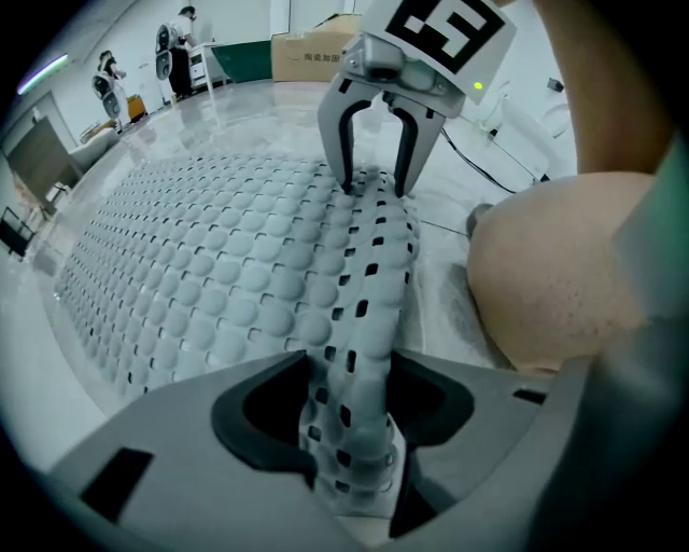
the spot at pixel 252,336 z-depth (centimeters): 11
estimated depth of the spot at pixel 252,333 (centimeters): 11
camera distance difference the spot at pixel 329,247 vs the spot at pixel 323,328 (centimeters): 2
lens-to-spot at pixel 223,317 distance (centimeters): 11
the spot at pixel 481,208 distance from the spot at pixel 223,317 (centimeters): 34
